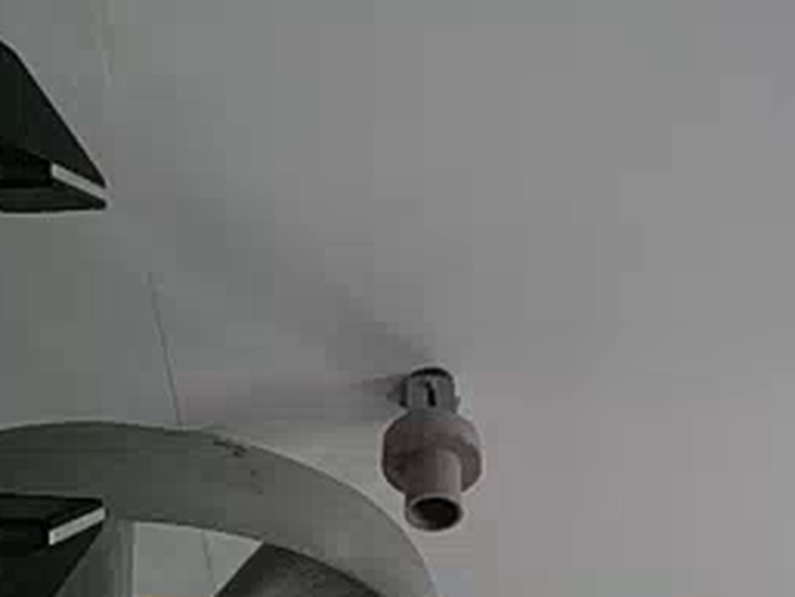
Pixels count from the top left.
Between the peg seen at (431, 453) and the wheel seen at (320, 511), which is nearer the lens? the wheel
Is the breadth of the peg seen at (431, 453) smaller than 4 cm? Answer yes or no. no
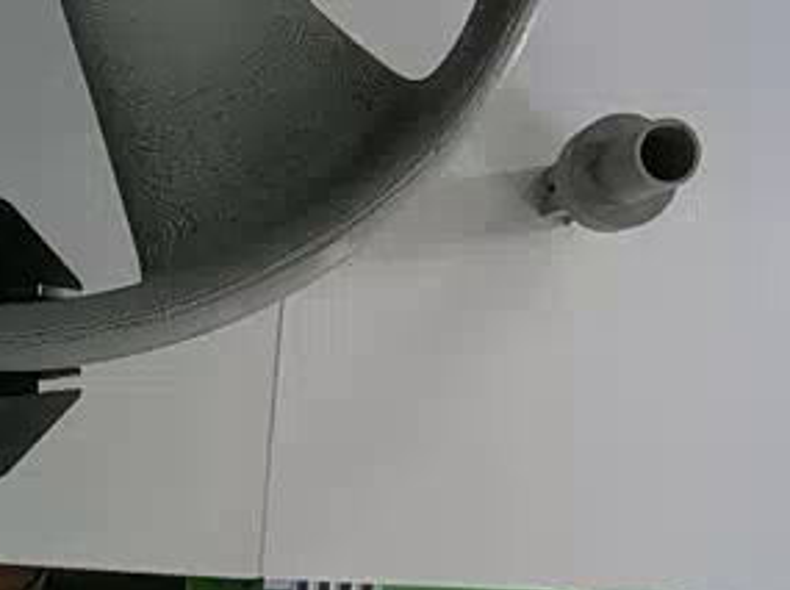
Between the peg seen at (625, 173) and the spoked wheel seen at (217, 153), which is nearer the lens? the spoked wheel
